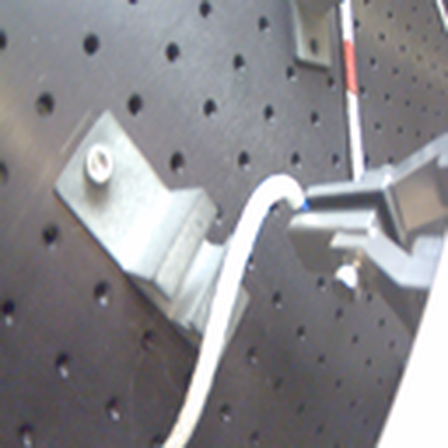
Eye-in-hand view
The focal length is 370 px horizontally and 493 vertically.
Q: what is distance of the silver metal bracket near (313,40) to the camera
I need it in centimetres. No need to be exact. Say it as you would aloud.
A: Nineteen centimetres
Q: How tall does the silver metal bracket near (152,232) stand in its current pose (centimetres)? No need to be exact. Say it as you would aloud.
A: Three centimetres
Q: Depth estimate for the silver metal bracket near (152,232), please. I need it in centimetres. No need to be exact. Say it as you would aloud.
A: Thirteen centimetres
